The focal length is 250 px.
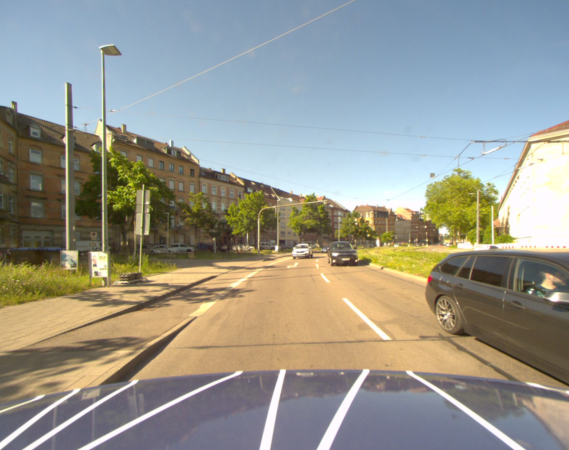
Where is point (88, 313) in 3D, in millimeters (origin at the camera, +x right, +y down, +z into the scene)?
(-4724, 2144, 5747)

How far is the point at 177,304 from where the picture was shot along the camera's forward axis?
7.29 m

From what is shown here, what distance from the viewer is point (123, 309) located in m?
6.29

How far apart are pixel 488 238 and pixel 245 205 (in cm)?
3757

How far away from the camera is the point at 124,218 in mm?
28051

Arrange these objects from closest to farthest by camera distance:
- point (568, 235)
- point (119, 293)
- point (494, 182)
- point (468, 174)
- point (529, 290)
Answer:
point (529, 290), point (119, 293), point (568, 235), point (494, 182), point (468, 174)

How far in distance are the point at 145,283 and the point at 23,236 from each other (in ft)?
116

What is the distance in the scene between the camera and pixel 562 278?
257 cm

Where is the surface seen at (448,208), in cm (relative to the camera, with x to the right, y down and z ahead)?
(3338, -316, 5069)

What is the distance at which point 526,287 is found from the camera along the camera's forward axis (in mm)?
3108

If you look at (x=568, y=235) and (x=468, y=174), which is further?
(x=468, y=174)

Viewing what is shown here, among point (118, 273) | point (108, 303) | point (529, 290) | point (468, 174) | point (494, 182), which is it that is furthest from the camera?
point (468, 174)

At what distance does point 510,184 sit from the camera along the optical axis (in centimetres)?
4786

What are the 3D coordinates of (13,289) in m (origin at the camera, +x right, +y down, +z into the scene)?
(-7.37, 1.77, 6.54)

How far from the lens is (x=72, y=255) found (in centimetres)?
1139

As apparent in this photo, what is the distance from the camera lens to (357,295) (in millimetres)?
7615

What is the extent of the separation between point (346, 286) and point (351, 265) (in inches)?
349

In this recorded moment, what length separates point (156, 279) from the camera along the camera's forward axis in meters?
11.3

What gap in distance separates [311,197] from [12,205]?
48165 mm

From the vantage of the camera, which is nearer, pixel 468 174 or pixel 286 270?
pixel 286 270

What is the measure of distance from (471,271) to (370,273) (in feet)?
30.2

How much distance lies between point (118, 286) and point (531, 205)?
129ft

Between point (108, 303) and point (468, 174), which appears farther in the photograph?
point (468, 174)
